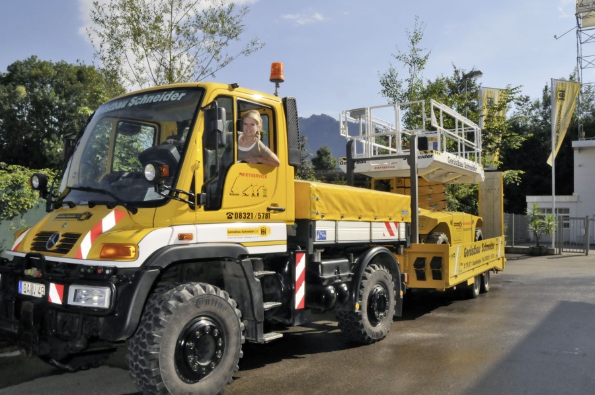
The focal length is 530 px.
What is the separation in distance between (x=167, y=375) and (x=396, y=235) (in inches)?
170

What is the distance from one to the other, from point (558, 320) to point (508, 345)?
214 centimetres

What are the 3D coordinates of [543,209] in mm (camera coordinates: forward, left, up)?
(35804, -16704, -829)

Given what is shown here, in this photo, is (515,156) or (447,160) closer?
(447,160)

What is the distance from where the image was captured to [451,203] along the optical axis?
15.7 m

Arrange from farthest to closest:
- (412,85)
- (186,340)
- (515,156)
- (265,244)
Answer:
(515,156) → (412,85) → (265,244) → (186,340)

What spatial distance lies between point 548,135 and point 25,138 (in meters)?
43.1

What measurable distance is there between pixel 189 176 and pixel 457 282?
5.42 m

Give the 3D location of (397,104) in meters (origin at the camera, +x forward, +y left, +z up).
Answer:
(9.20, -1.74, 1.61)

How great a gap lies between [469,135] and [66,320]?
2094 centimetres

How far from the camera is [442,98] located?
66.4ft

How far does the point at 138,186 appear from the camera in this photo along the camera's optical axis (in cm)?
461

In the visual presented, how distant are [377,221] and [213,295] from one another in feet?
10.4

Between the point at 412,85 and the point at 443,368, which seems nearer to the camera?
the point at 443,368

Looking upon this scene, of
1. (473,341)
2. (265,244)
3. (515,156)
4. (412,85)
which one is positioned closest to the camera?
(265,244)

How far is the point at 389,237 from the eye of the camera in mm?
7375

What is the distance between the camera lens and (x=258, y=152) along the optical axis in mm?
5201

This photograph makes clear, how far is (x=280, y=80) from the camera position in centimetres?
596

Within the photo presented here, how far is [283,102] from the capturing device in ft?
18.8

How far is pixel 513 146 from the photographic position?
21.5 metres

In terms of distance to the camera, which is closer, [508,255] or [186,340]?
[186,340]

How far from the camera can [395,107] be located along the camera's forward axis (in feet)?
30.6

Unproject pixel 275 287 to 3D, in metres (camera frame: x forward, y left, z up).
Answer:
(5.52, 0.23, -0.93)
